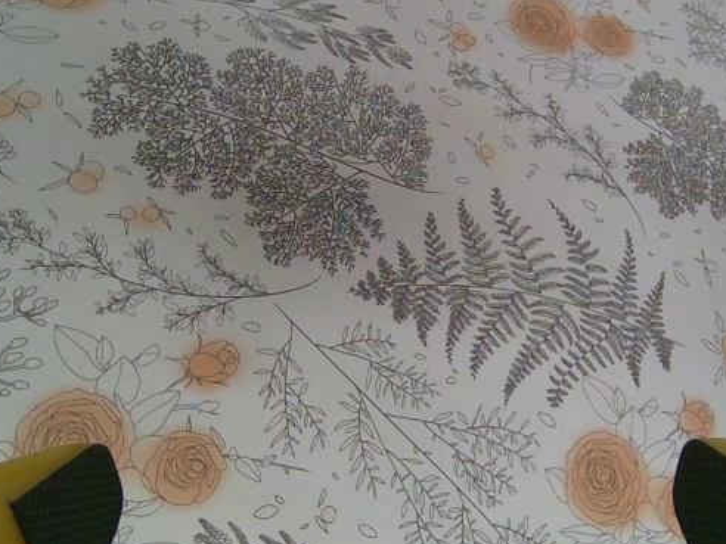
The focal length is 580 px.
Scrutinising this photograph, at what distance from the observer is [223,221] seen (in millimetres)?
246

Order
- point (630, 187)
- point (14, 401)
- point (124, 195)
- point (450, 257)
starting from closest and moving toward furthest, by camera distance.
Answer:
point (14, 401) → point (124, 195) → point (450, 257) → point (630, 187)

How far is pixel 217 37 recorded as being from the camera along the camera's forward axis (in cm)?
27.0

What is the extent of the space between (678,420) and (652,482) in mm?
32

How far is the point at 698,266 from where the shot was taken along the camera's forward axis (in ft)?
0.945

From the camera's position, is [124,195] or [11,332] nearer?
[11,332]

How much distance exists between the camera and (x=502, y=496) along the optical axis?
0.777 ft

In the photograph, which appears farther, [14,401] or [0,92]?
[0,92]

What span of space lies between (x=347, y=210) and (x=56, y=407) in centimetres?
13.8

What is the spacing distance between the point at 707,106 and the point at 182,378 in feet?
1.037

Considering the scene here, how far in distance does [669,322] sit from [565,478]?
0.312ft

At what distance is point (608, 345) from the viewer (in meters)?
0.266

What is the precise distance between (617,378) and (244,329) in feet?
0.557

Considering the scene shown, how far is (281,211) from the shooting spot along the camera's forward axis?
25.3 centimetres

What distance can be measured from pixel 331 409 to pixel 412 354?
41 mm

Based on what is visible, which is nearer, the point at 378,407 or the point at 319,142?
the point at 378,407

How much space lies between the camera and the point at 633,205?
0.291 meters

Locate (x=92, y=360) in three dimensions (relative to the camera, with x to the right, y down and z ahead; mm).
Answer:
(-103, 34, 222)

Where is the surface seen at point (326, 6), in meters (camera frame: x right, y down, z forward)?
(-0.018, -0.134, 0.288)

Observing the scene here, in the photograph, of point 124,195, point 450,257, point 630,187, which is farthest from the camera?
point 630,187

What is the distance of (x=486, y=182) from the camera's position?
27.7 centimetres

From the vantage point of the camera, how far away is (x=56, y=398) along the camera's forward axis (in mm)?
216

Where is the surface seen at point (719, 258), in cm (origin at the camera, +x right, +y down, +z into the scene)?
(18.7, -0.7, 29.2)
